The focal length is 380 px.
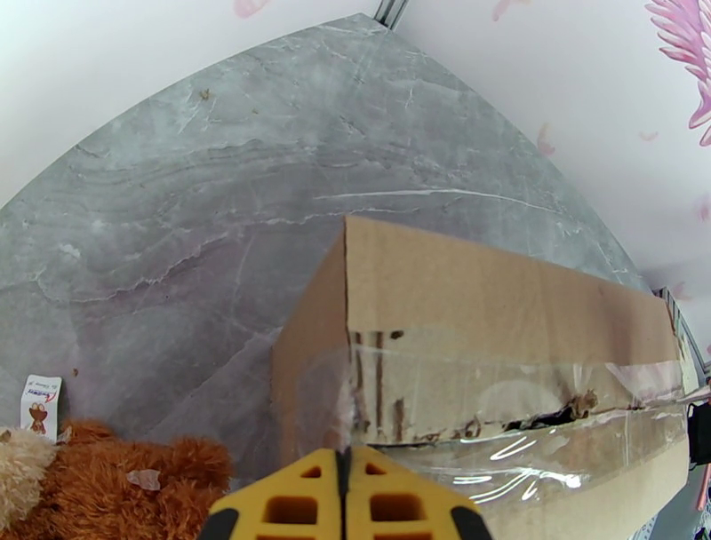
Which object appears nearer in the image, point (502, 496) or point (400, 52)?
point (502, 496)

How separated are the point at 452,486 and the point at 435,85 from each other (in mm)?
492

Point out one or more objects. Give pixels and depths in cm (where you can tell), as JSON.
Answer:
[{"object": "clear tape", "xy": [497, 430]}, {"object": "teddy", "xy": [88, 485], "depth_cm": 11.2}]

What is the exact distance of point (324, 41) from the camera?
416 millimetres

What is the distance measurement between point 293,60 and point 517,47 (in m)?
0.354

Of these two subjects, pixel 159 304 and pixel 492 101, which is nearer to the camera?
pixel 159 304

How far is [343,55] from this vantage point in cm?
41.4

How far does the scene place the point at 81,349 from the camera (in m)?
0.204

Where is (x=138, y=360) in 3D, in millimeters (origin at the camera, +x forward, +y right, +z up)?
(217, -140, -55)

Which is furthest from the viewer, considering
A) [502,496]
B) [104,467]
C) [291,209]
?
[291,209]

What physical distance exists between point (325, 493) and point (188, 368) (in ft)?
0.624

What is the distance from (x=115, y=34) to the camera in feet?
0.667

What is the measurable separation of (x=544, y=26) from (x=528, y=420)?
0.570m

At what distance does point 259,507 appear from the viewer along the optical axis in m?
0.061

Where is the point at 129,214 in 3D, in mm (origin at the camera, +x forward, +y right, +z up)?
(252, -170, 50)

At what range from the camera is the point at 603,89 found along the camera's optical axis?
1.313 ft

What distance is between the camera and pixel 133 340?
0.220 m

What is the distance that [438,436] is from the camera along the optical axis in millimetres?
98
